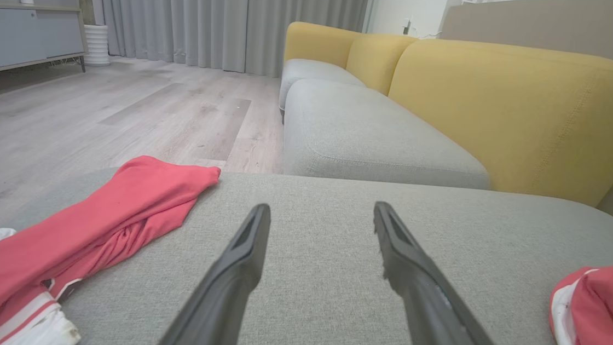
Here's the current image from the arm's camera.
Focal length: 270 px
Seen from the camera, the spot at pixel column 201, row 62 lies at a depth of 3.50 m.
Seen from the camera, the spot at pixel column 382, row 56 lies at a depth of 1.76 m.
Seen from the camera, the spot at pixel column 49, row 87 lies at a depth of 1.92 m.
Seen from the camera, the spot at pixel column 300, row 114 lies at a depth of 0.99 m.
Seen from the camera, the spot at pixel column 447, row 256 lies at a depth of 0.30 m.
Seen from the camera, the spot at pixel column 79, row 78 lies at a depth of 2.23 m.
